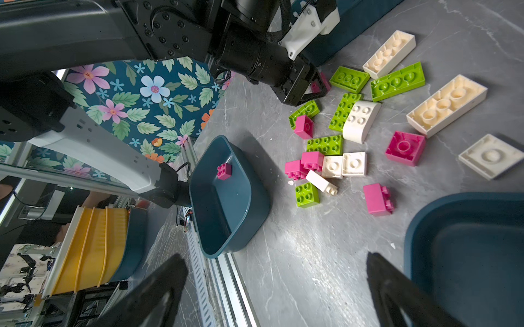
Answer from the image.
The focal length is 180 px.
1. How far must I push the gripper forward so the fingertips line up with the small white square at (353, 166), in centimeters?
~17.2 centimeters.
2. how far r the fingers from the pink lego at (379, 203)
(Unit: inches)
~6.7 inches.
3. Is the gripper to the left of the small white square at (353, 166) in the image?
Yes.
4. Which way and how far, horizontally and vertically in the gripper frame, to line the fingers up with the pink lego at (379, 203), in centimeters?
Right by 12.4 centimeters / down by 5.2 centimeters.
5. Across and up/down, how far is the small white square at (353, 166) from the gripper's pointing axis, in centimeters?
Right by 12.0 centimeters / down by 4.4 centimeters.
